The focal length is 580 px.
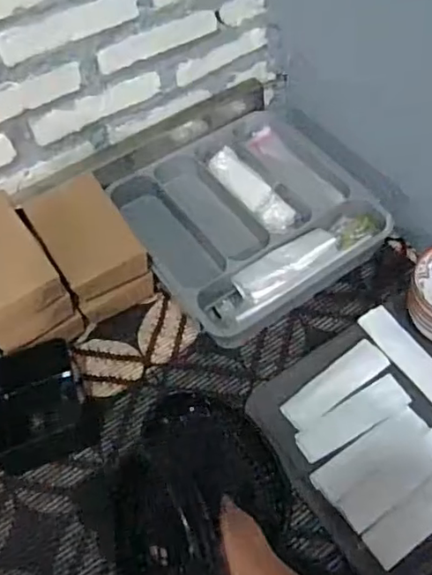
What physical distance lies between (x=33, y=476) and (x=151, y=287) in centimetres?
28.3

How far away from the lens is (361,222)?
85.4cm

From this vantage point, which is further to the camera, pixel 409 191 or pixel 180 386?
pixel 409 191

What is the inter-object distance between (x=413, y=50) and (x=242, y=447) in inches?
23.92

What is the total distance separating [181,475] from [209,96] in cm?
60.2

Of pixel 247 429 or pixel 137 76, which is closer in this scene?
pixel 247 429

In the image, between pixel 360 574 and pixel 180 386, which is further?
pixel 180 386

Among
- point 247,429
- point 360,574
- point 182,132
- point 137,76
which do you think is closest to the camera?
point 360,574

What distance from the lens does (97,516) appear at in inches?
27.52

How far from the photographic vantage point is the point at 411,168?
0.922m

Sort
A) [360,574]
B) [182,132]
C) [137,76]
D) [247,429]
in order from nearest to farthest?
[360,574]
[247,429]
[137,76]
[182,132]

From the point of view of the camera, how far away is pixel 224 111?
1.000 meters

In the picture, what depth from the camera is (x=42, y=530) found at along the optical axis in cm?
70.0

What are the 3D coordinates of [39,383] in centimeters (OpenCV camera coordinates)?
(-21.5, 11.8, 75.8)

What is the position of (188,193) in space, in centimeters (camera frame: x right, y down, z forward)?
(-3.9, -15.1, 93.6)

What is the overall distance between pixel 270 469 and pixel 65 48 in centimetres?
59.6

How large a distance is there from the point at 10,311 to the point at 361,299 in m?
0.462

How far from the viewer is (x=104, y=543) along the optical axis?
680 millimetres

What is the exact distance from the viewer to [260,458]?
698 millimetres

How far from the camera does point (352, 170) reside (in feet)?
2.962

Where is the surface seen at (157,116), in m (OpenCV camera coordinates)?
(-0.088, -0.272, 0.936)

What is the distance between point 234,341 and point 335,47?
20.19 inches

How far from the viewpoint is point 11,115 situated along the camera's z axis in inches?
31.71
